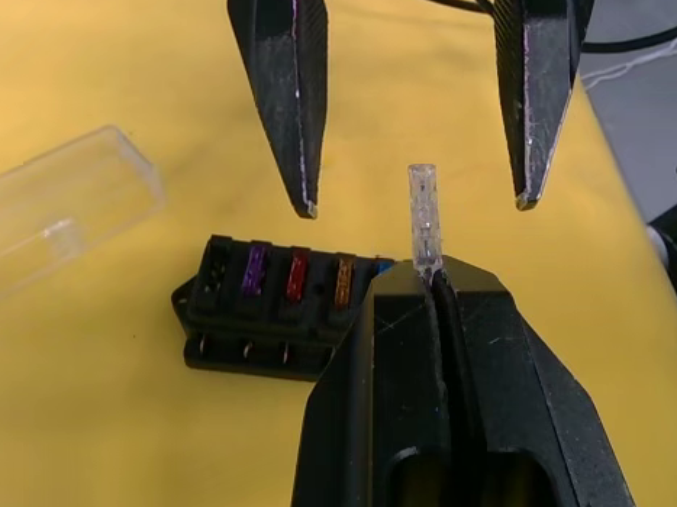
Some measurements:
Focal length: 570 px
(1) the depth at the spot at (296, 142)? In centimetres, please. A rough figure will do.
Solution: Close to 10 cm.
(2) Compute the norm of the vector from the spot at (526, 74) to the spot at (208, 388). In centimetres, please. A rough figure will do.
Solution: Just about 17 cm.
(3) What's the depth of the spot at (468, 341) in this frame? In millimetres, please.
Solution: Depth: 70 mm.
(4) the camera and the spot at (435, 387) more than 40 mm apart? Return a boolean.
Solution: True
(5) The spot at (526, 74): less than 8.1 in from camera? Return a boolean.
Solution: True
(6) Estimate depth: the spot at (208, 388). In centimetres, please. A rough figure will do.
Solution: It's roughly 22 cm from the lens.
